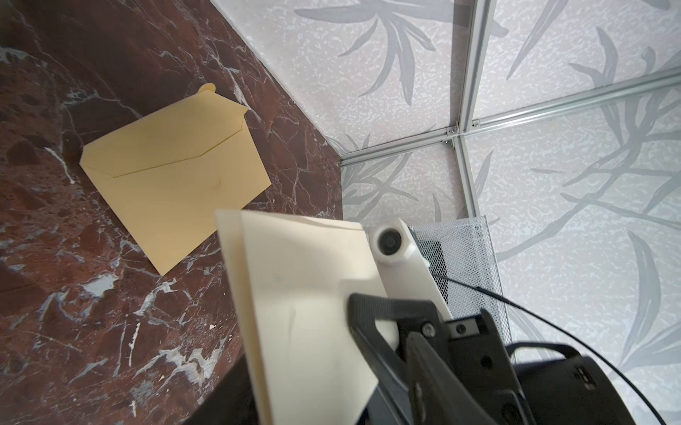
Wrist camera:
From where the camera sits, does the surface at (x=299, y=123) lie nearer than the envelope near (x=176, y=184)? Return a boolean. False
